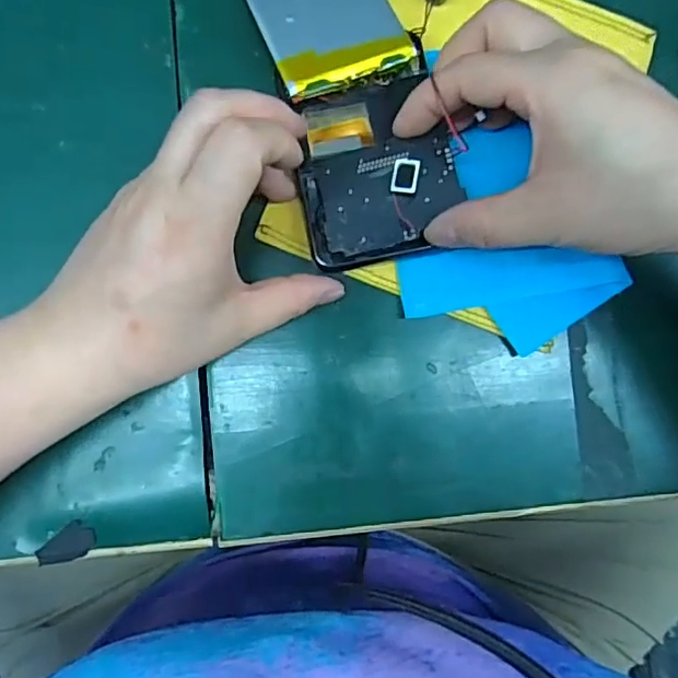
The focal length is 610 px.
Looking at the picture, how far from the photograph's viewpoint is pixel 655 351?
310mm

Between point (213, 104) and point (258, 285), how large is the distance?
7.6 cm

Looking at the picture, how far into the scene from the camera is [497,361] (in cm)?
30.3

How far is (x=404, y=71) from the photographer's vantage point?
0.964 feet

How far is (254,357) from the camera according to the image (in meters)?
0.294

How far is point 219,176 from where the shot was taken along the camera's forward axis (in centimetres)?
21.4

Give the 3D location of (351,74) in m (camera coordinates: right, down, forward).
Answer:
(0.006, -0.120, 0.273)

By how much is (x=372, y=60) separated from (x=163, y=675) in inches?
10.67

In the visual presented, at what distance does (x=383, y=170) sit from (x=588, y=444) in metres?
0.166

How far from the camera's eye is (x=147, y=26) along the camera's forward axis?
0.967 feet

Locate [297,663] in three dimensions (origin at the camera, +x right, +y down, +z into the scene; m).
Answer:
(-0.016, 0.128, 0.248)

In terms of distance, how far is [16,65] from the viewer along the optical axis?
0.292m

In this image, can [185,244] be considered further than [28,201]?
No

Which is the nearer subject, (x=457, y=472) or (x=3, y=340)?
(x=3, y=340)

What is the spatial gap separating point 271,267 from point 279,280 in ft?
0.104

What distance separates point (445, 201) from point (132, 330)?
147mm

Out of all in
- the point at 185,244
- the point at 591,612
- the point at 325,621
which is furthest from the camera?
the point at 591,612

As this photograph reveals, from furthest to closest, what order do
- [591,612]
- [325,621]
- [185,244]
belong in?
1. [591,612]
2. [325,621]
3. [185,244]

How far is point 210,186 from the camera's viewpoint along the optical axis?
0.703 feet

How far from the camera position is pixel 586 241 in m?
0.235

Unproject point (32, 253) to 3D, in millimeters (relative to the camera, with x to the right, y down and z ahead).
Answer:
(-149, -42, 291)

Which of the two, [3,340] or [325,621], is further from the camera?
[325,621]

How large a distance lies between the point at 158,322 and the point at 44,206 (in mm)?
113
